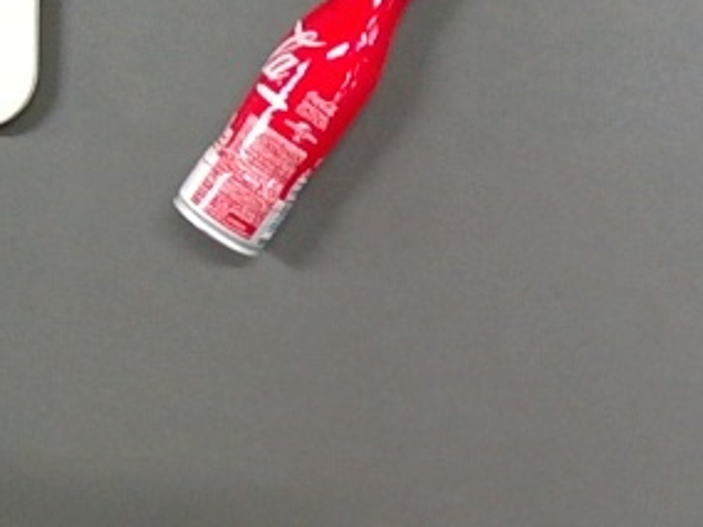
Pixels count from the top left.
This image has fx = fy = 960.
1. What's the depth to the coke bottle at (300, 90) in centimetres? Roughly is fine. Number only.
50
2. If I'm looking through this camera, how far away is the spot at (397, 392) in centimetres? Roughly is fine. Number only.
55
